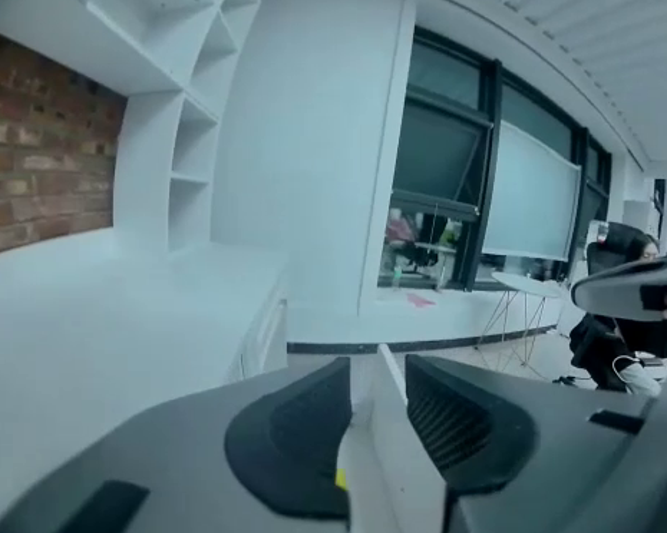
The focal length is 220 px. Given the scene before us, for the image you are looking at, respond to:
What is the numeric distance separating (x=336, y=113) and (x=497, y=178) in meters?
1.447

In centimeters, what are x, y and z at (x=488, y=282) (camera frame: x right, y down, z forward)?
(141.0, 16.8, 166.4)

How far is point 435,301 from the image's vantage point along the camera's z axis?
1.389 meters

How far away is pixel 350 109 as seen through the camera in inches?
39.41

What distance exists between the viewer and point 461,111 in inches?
47.61

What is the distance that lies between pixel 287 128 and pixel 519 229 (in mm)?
2136

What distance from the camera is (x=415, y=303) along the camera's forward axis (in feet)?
4.444

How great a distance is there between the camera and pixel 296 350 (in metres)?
1.327

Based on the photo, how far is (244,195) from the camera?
1080 millimetres

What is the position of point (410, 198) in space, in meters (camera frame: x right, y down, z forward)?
(0.533, -0.483, 1.403)

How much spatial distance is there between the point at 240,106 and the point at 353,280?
1133 mm

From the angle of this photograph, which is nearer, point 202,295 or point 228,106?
point 202,295

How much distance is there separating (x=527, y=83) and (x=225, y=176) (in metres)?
2.753

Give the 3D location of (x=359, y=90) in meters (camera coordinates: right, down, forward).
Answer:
(0.102, -0.959, 0.973)

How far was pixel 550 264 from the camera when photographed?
5.858 ft

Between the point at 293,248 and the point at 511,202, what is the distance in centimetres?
190.1

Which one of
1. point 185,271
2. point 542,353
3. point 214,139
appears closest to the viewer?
point 185,271

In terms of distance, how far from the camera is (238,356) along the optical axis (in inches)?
10.60

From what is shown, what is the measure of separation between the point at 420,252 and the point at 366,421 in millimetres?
1437

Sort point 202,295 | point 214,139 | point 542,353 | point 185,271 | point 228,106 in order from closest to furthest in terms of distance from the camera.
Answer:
point 202,295 < point 185,271 < point 214,139 < point 228,106 < point 542,353

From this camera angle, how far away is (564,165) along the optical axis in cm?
143.3

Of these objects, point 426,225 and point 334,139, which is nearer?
point 334,139

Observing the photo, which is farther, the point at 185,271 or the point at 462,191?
the point at 462,191
